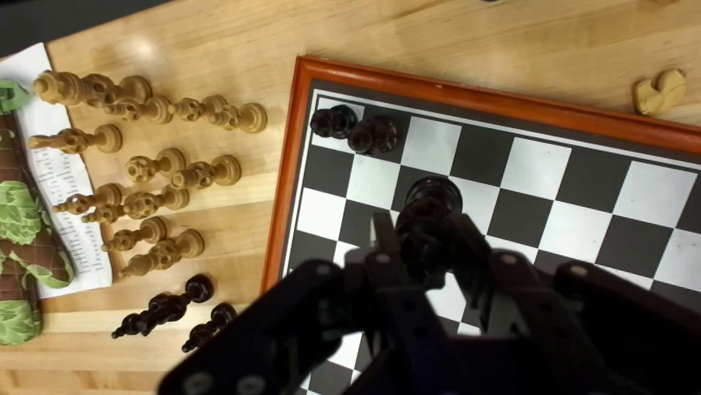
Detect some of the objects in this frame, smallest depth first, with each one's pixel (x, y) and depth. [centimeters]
1. wooden chess piece: [671, 85]; 28.1 cm
2. chessboard: [552, 184]; 30.4 cm
3. wooden chess piece: [65, 88]; 31.8 cm
4. wooden chess piece: [188, 109]; 33.8 cm
5. wooden chess piece: [139, 169]; 36.0 cm
6. wooden chess piece: [252, 118]; 36.4 cm
7. wooden chess piece: [141, 205]; 36.7 cm
8. wooden chess piece: [225, 170]; 38.2 cm
9. wooden chess piece: [106, 213]; 39.0 cm
10. wooden chess piece: [190, 244]; 41.1 cm
11. wooden chess piece: [108, 138]; 41.5 cm
12. wooden chess piece: [153, 230]; 42.1 cm
13. wooden chess piece: [110, 193]; 43.1 cm
14. green and brown fabric: [31, 250]; 45.4 cm

